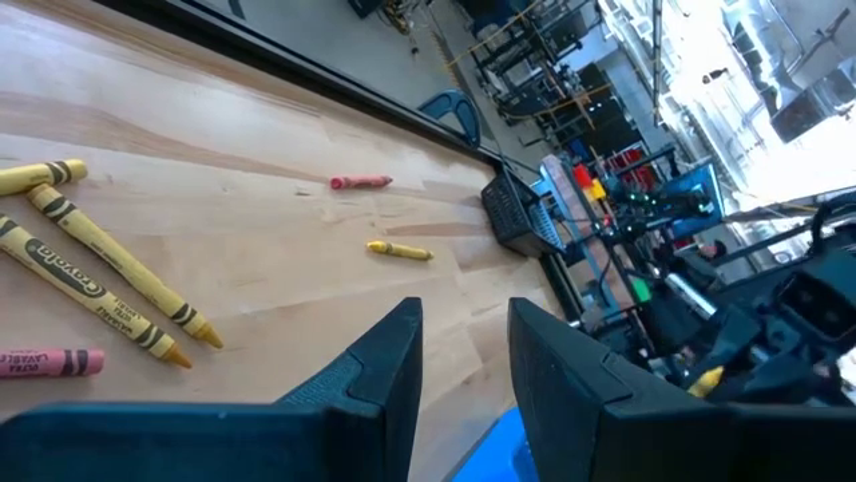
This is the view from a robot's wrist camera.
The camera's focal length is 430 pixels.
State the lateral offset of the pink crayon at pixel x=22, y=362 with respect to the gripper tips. It's 14.0 centimeters to the left.
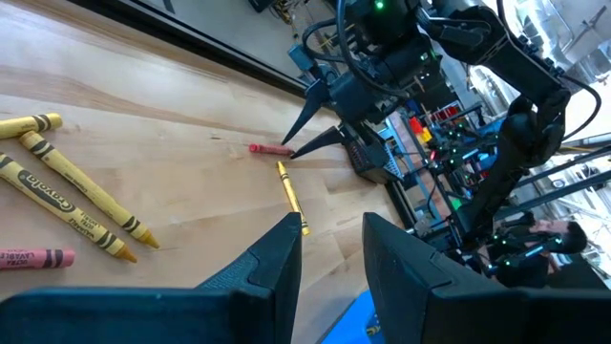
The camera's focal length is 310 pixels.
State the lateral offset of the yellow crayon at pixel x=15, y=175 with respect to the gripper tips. It's 15.4 centimeters to the left.
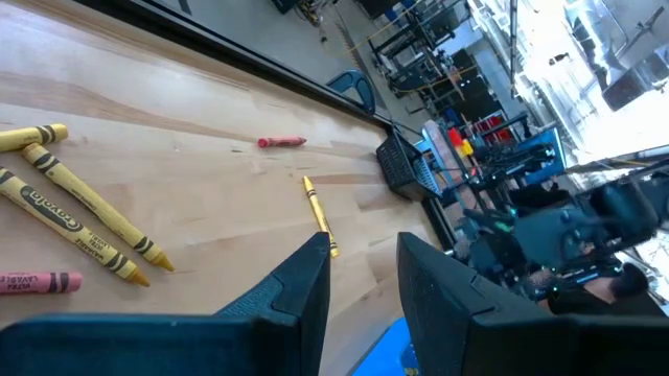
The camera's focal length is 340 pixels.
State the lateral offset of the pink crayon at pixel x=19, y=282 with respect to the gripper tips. It's 14.0 centimeters to the left.
